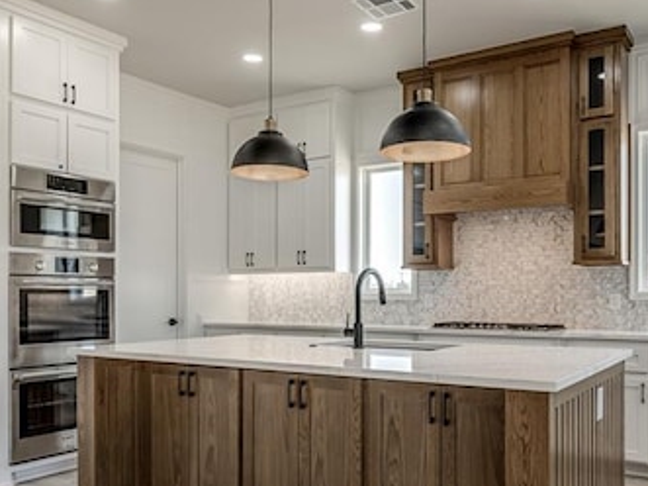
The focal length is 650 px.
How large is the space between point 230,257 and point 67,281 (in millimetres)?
2126

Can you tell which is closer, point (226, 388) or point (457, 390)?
point (457, 390)

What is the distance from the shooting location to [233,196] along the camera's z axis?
21.5 ft

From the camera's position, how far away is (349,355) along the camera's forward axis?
286cm

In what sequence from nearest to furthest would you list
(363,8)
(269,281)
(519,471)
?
(519,471), (363,8), (269,281)

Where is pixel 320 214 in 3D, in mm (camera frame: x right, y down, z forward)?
(-17, -240, 5900)

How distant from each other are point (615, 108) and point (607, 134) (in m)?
0.17

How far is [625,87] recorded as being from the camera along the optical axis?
180 inches

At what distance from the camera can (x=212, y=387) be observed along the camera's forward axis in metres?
3.12

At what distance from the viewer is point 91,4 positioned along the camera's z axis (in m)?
4.45

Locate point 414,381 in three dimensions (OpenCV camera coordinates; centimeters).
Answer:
(34, 52, 238)

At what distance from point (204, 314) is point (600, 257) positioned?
3.67 m

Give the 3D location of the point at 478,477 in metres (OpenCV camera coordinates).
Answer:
(0.57, 0.86, 2.29)

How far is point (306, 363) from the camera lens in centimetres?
267

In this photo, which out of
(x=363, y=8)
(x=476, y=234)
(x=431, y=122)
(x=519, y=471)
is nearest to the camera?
(x=519, y=471)

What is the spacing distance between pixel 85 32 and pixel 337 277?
9.33 feet

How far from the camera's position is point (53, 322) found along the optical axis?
176 inches

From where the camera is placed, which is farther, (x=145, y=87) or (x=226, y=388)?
(x=145, y=87)

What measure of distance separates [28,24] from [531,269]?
3.86 metres

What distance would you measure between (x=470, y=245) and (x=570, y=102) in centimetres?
139

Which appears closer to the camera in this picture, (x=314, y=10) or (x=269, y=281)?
(x=314, y=10)

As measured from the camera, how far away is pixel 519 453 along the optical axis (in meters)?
1.99

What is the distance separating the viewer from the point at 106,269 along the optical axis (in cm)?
483
